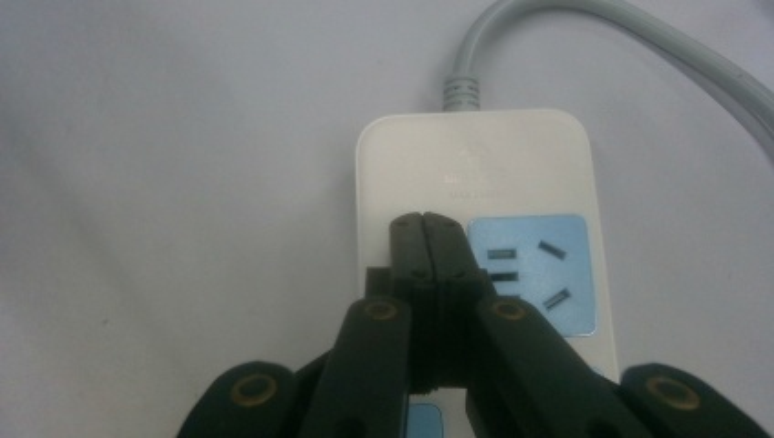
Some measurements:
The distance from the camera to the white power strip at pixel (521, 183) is 11.7 cm.
